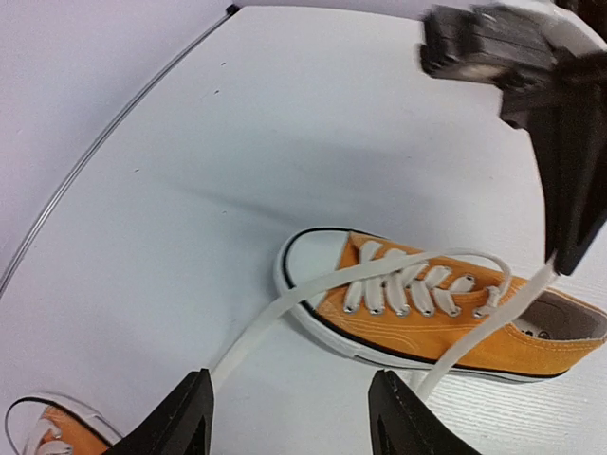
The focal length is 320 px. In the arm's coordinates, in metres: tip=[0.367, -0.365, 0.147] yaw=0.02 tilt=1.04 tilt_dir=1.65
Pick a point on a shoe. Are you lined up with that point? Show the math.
Shoe: pixel (396, 319)
Where the gripper would land if lowered straight down: (317, 401)
Error right in the picture ~ 0.055 m
Error up in the picture ~ 0.048 m
Picture right, in the arm's axes = (cos(yaw), sin(yaw)) = (cos(0.02), sin(0.02)) = (1.000, 0.020)
Picture up, in the arm's axes = (-sin(yaw), cos(yaw)) = (-0.020, 1.000)
Move = error right * picture right + error up * picture up = 0.055 * (1.000, 0.020) + 0.048 * (-0.020, 1.000) = (0.054, 0.049) m
Goal = tip + move = (0.367, -0.365) + (0.054, 0.049) = (0.421, -0.316) m
Distance to move = sqrt(0.054**2 + 0.049**2) = 0.073 m
Lined up (within 0.02 m)? 0.073 >= 0.02, so no
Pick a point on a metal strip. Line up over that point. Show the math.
Metal strip: pixel (77, 170)
Where the gripper would land if lowered straight down: (317, 401)
Error right in the picture ~ -0.316 m
Error up in the picture ~ 0.258 m
Picture right, in the arm's axes = (cos(yaw), sin(yaw)) = (cos(0.02), sin(0.02)) = (1.000, 0.020)
Picture up, in the arm's axes = (-sin(yaw), cos(yaw)) = (-0.020, 1.000)
Move = error right * picture right + error up * picture up = -0.316 * (1.000, 0.020) + 0.258 * (-0.020, 1.000) = (-0.321, 0.252) m
Goal = tip + move = (0.367, -0.365) + (-0.321, 0.252) = (0.046, -0.113) m
Distance to move = sqrt((-0.321)**2 + 0.252**2) = 0.408 m
Lined up before moving (within 0.02 m)? 0.408 >= 0.02, so no
